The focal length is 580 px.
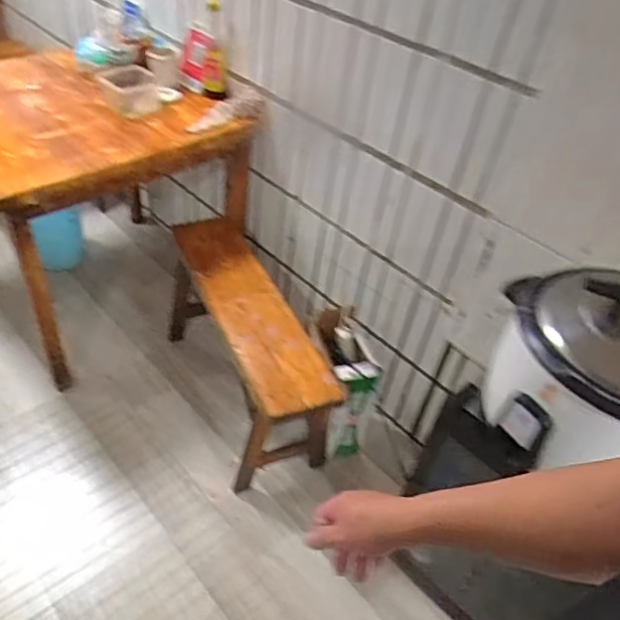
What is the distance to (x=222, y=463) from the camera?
1579 millimetres

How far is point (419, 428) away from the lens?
1.611m

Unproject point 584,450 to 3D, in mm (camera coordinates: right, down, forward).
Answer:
(397, 207, 872)

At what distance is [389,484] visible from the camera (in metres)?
1.665

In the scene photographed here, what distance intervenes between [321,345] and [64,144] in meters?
0.814

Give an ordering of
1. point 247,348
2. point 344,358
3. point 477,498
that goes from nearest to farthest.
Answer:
point 477,498
point 247,348
point 344,358

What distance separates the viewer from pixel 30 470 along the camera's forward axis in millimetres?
1474

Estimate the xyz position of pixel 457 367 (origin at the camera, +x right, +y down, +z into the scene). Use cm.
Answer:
(35.9, 14.6, 146.0)

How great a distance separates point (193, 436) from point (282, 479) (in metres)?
0.302

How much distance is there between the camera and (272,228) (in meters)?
1.719

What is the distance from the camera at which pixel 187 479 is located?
62.52 inches

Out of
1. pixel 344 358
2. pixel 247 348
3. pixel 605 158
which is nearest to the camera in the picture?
pixel 605 158

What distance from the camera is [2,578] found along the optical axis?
3.997ft

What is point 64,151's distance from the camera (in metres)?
1.430

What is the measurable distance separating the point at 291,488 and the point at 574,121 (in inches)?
42.91

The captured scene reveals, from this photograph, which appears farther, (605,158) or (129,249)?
(129,249)

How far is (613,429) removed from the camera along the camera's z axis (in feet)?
2.742

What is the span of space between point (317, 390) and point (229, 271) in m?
0.439

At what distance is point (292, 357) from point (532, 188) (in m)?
0.608

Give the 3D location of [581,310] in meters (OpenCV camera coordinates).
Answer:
(0.404, 0.004, 0.918)

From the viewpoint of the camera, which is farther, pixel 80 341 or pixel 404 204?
pixel 80 341

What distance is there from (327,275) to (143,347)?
25.80 inches

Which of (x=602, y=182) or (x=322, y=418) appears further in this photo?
(x=322, y=418)
